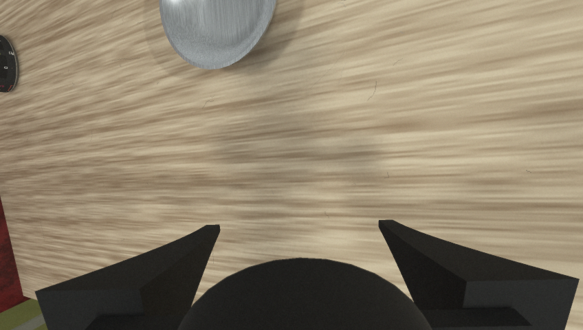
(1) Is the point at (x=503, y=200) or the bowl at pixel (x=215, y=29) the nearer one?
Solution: Should be the point at (x=503, y=200).
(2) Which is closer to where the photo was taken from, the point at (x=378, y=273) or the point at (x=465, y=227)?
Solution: The point at (x=465, y=227) is closest.
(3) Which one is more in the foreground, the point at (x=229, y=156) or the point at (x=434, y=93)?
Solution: The point at (x=434, y=93), I think.
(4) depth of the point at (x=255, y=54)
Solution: 22.3 centimeters or so.
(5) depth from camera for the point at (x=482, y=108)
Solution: 16.6 centimeters from the camera.
